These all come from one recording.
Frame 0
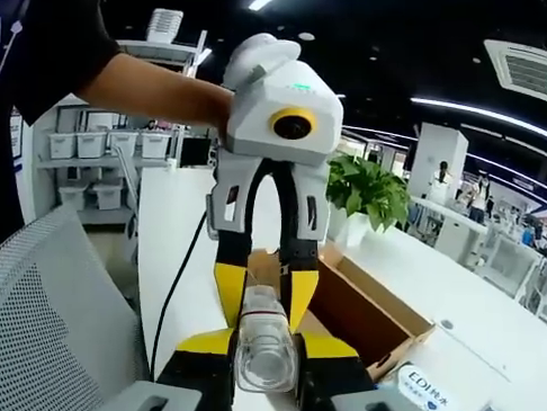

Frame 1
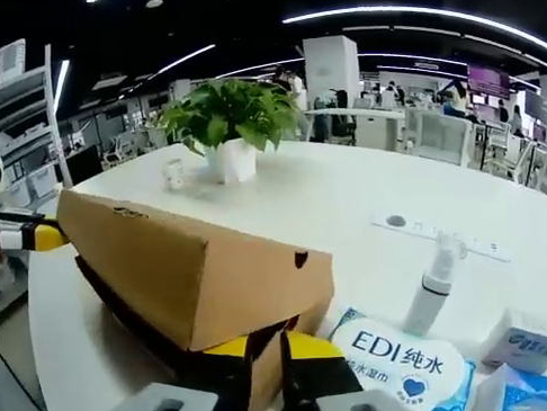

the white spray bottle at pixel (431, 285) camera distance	15.8 cm
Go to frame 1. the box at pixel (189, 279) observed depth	6.6 cm
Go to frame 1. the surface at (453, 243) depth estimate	15.0 cm
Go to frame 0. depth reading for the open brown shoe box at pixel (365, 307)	33.2 cm
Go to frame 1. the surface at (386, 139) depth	279.2 cm
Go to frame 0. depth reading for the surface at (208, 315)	35.4 cm
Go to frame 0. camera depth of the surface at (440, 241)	262.7 cm
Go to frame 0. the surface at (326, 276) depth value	41.4 cm
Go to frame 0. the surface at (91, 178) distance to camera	209.9 cm
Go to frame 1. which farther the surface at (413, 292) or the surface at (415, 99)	The surface at (415, 99)
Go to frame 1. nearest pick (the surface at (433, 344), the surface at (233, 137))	The surface at (433, 344)
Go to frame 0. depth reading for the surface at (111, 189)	197.7 cm
